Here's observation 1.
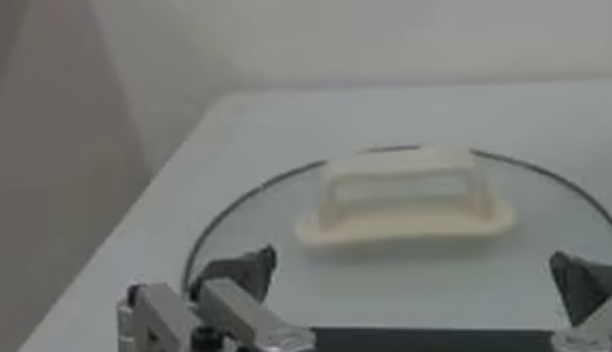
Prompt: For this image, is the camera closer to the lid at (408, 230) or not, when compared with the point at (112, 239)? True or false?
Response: True

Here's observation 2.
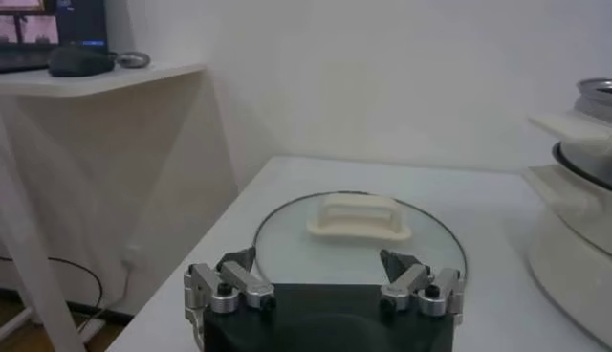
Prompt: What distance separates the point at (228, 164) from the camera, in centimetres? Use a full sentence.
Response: From the viewpoint of this photo, the point at (228, 164) is 79.4cm away.

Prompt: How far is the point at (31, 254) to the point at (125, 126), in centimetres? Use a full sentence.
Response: The Euclidean distance from the point at (31, 254) to the point at (125, 126) measures 51.0cm.

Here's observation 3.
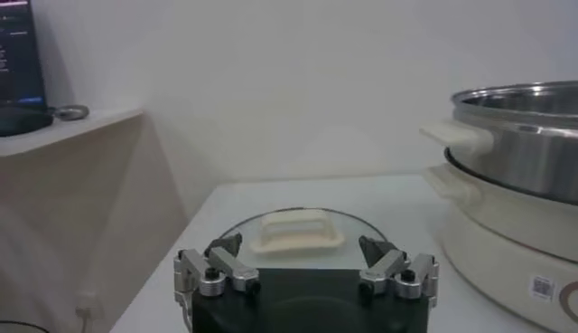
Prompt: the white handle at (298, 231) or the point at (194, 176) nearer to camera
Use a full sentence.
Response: The white handle at (298, 231) and the point at (194, 176) differ in depth, and the closer of them is the white handle at (298, 231).

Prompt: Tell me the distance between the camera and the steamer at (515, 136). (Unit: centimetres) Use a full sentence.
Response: The steamer at (515, 136) appears at a camera distance of 26.9cm.

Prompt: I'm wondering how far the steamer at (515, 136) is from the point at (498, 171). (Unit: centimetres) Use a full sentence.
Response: The distance from the point at (498, 171) to the steamer at (515, 136) is 3.9cm.

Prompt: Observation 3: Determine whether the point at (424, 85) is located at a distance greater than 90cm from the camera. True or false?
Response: False

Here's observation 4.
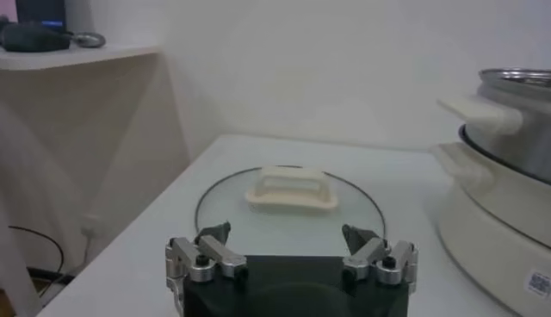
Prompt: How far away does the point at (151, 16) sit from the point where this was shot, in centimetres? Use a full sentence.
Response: From the viewpoint of this photo, the point at (151, 16) is 66.1cm away.

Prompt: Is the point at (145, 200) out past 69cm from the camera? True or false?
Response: True

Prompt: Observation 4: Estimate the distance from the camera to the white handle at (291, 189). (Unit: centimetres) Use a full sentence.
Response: Along the camera's viewing axis, the white handle at (291, 189) is 41.0cm out.

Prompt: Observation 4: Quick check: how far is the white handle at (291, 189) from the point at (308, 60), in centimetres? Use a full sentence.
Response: The estimated distance from the point at (308, 60) to the white handle at (291, 189) is 35.4cm.

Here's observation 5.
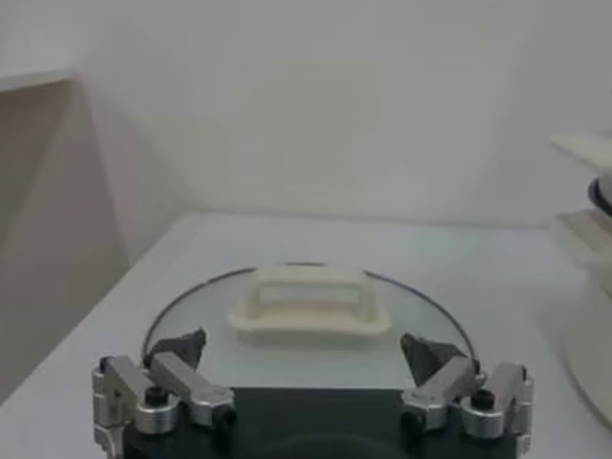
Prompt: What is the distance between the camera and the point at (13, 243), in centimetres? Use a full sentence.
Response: From the look of it, the point at (13, 243) is 80.4cm from the camera.

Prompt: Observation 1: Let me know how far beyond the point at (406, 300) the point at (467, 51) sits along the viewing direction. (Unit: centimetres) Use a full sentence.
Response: Measured from the camera, the point at (467, 51) sits behind the point at (406, 300) by 27.3cm.

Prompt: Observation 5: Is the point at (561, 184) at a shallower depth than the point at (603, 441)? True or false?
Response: False

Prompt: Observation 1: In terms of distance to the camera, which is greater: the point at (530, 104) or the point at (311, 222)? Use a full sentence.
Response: As for the point at (530, 104) and the point at (311, 222), the farther away is the point at (530, 104).

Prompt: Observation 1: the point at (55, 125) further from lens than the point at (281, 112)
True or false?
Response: True

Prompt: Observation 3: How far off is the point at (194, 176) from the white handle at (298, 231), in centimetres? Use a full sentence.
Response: The actual distance between the white handle at (298, 231) and the point at (194, 176) is close to 43.2cm.

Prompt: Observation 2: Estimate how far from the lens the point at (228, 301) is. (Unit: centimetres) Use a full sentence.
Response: The image puts the point at (228, 301) at a depth of 14.1cm.

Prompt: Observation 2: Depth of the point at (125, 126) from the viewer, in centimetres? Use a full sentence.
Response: The distance from the camera to the point at (125, 126) is 81.5cm.

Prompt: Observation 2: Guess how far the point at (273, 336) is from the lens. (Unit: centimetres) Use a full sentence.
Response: The point at (273, 336) has a depth from the camera of 12.4cm.

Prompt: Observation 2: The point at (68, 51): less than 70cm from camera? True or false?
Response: True

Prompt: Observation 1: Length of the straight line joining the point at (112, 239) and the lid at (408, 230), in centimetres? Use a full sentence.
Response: From the point at (112, 239) to the lid at (408, 230) it is 22.4cm.

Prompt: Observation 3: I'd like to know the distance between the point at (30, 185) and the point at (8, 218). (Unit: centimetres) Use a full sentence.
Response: Taking depth into account, the point at (30, 185) and the point at (8, 218) are 14.3cm apart.

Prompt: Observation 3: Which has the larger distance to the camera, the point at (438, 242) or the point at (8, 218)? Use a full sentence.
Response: Of the point at (438, 242) and the point at (8, 218), the more distant from the viewpoint is the point at (8, 218).

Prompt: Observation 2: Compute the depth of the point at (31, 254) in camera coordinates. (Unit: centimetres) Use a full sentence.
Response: The camera depth at the point at (31, 254) is 92.2cm.

